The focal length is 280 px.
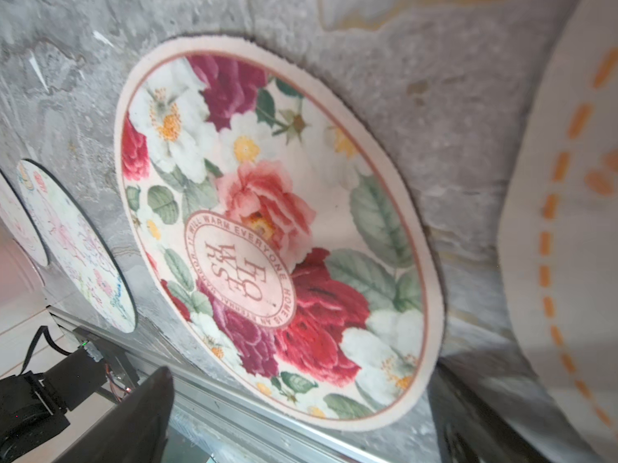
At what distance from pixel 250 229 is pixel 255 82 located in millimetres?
54

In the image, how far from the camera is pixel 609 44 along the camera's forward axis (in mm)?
46

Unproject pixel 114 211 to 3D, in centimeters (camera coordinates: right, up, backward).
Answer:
(-13.1, 1.3, -18.4)

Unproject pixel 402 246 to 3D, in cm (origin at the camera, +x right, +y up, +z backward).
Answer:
(2.8, -0.4, -8.3)

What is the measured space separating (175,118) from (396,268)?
0.102 m

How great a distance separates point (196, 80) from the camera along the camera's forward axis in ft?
0.319

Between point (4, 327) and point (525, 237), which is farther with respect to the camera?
point (4, 327)

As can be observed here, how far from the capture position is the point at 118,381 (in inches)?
14.92

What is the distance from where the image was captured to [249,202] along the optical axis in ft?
0.361

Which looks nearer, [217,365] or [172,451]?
[217,365]

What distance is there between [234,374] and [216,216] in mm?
118

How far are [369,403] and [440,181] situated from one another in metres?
0.100

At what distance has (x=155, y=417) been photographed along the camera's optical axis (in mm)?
83

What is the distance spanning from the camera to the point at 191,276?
16.3 centimetres

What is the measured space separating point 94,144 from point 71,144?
0.034 metres

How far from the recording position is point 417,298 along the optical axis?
0.290 ft

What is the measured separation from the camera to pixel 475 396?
7.8 centimetres

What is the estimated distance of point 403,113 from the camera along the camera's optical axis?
67 mm

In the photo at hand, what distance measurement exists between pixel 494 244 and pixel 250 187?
0.264 feet

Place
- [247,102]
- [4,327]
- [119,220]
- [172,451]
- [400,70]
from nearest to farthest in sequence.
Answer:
[400,70], [247,102], [119,220], [172,451], [4,327]

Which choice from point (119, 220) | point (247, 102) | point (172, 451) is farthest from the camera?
point (172, 451)

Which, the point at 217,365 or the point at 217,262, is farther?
the point at 217,365

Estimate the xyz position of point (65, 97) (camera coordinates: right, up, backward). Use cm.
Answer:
(-13.8, 7.1, -15.3)
